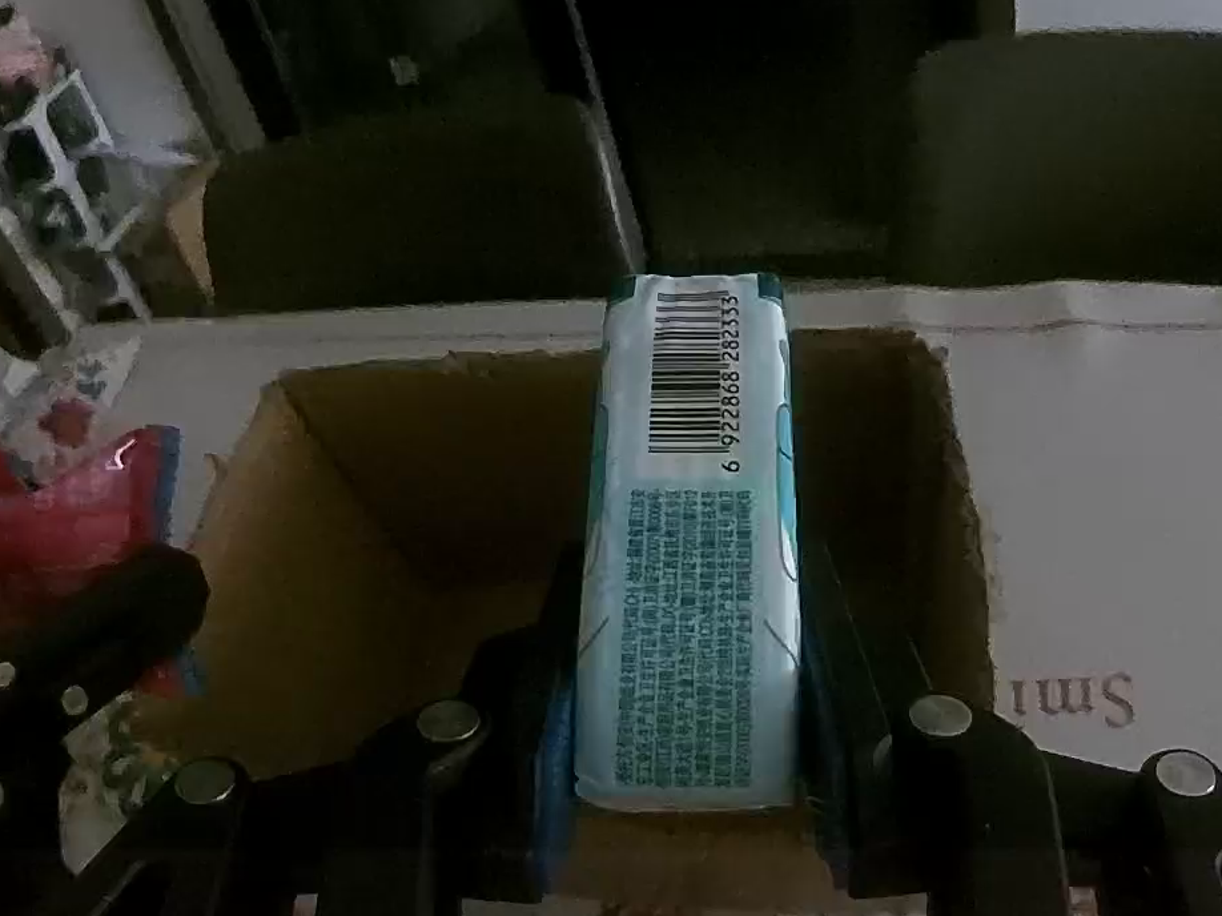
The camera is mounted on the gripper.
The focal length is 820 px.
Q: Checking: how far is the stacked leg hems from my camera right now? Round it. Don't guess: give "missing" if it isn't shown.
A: missing
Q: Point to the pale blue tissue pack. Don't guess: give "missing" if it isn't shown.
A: (696, 539)
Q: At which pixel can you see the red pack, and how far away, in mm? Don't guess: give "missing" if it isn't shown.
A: (51, 499), 123 millimetres
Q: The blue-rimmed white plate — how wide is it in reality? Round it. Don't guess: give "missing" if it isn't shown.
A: missing
